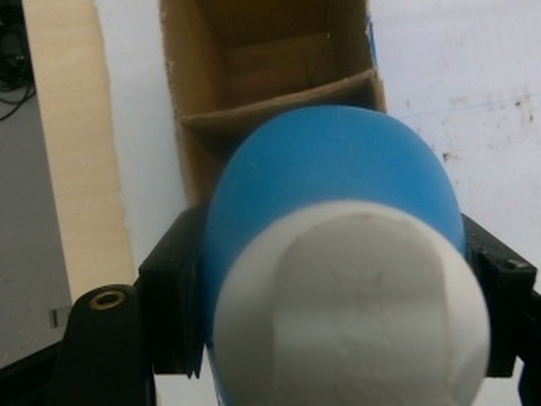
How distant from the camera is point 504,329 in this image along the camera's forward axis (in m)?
0.075

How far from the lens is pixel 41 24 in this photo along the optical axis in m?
0.366

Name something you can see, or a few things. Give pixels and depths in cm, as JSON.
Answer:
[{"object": "white cap", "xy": [352, 312], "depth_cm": 5.6}]

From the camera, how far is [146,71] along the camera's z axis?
34.8 cm

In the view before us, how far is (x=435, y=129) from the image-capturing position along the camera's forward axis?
318mm

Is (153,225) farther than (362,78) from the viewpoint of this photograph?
Yes

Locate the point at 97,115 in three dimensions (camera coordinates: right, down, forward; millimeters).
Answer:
(-169, -85, 360)

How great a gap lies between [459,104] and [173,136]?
259mm

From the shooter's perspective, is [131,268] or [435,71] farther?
[131,268]

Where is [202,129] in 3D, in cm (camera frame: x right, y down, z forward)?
(-3.3, -3.6, 17.8)

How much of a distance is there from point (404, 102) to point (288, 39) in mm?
118

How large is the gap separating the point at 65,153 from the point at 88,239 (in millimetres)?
88

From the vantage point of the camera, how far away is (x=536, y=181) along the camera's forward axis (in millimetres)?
309

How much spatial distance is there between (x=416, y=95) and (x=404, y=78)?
18mm

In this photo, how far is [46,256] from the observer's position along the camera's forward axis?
990mm

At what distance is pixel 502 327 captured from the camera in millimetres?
75

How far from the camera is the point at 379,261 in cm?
5.8
